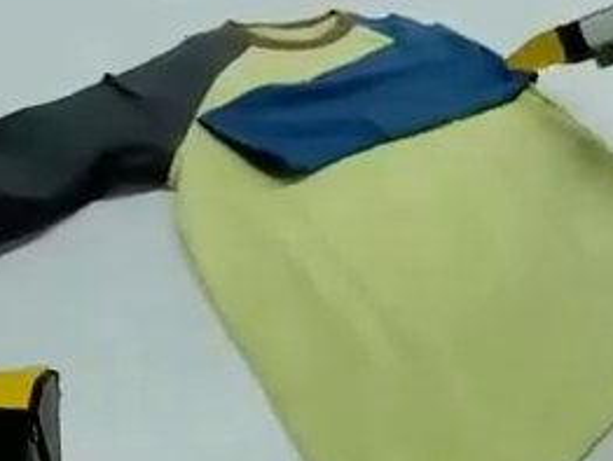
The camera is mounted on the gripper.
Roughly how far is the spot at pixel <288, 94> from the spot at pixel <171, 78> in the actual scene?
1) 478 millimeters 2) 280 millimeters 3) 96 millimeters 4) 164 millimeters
3
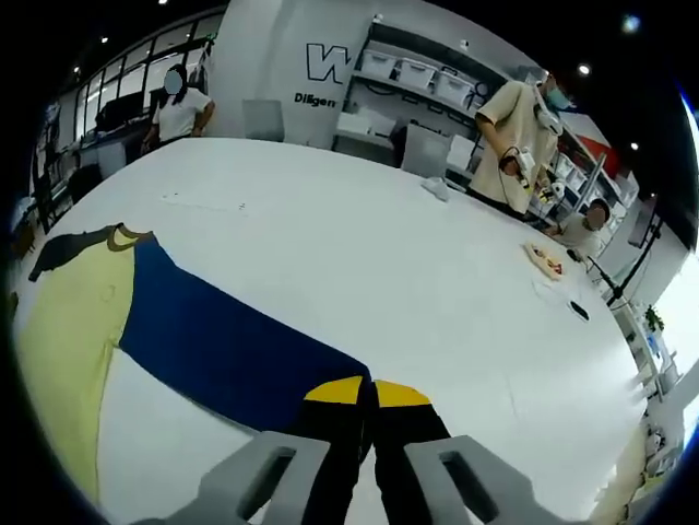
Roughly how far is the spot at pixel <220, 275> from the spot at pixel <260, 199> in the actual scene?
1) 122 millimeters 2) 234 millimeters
2
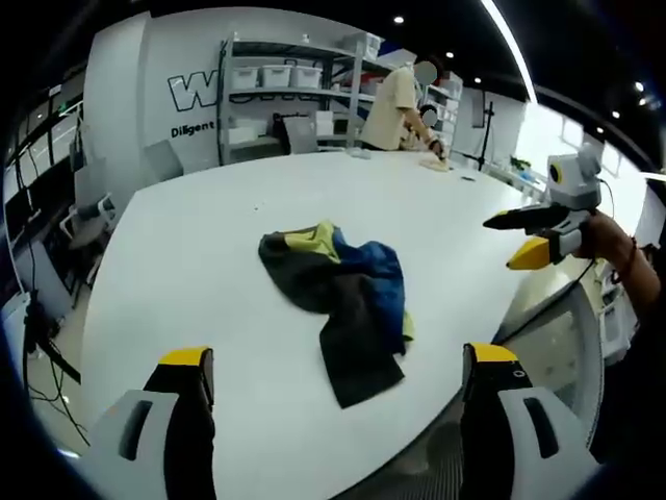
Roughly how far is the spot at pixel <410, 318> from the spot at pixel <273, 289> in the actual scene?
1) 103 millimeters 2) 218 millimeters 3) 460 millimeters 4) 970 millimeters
2
